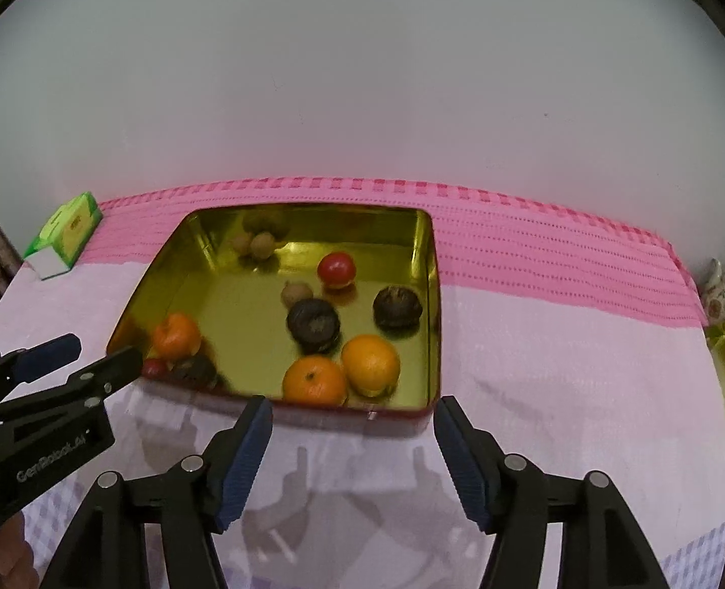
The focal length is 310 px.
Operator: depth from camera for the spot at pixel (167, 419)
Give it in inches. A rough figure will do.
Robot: 7 in
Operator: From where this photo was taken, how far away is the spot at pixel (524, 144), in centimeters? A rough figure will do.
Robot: 30 cm
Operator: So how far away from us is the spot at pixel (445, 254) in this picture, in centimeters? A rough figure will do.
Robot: 29 cm
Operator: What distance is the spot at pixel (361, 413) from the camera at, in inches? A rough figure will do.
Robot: 6 in
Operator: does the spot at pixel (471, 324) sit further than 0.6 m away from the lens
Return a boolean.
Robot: false
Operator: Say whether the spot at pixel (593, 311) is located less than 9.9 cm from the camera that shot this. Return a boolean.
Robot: false
